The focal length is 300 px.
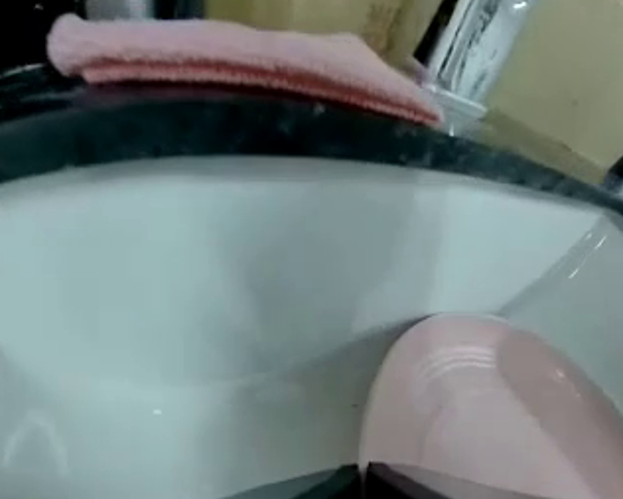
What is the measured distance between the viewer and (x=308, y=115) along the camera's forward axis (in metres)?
0.076

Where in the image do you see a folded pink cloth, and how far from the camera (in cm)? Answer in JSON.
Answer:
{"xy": [235, 62], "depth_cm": 6.8}

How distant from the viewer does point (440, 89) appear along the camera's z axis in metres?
0.132

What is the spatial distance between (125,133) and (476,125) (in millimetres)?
138

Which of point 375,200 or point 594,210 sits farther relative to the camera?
point 594,210

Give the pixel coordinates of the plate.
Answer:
(511, 415)

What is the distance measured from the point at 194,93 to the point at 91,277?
0.056 m

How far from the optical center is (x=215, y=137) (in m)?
0.071

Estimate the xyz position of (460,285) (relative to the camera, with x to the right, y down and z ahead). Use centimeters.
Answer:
(8.6, 1.8, 15.9)

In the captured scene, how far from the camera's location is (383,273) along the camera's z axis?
4.98 inches

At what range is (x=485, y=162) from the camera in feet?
0.348

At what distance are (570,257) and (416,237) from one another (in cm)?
19.2

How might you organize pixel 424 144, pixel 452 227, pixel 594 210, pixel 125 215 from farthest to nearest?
pixel 594 210 > pixel 452 227 > pixel 424 144 > pixel 125 215

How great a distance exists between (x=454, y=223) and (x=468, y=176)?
0.024 m

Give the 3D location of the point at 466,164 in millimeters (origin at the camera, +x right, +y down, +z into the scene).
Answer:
(56, -34, 103)

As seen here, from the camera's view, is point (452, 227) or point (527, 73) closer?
point (452, 227)

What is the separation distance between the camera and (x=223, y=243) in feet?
0.293

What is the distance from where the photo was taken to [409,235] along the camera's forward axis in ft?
0.389

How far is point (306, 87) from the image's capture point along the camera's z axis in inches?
2.98
